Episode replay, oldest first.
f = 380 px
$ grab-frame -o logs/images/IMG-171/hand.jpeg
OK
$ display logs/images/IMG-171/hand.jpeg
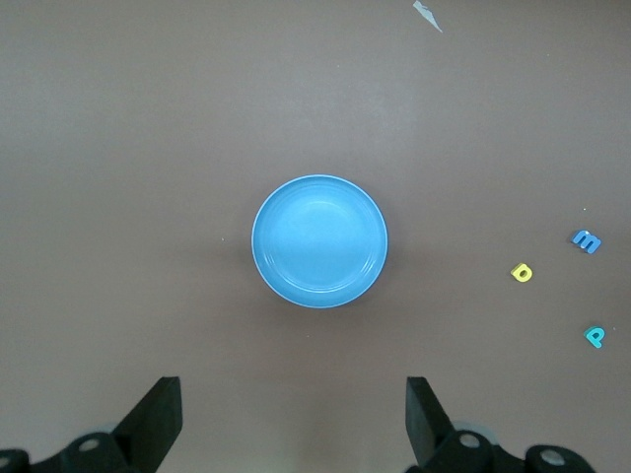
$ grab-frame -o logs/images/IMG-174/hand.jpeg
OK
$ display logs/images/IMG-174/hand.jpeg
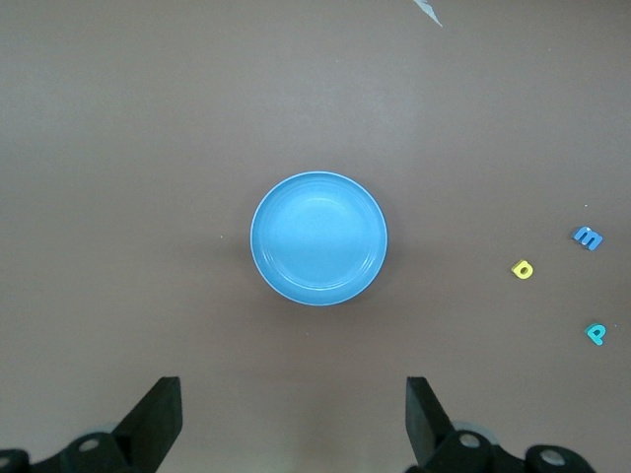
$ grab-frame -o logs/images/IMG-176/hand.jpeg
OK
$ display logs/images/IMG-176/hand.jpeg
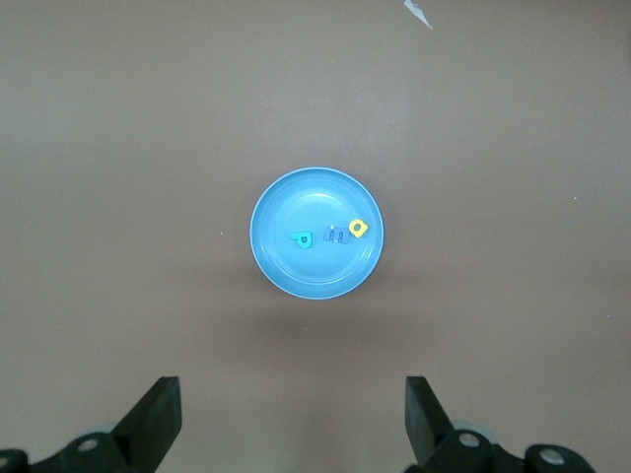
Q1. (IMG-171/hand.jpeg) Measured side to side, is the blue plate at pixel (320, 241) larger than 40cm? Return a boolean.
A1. False

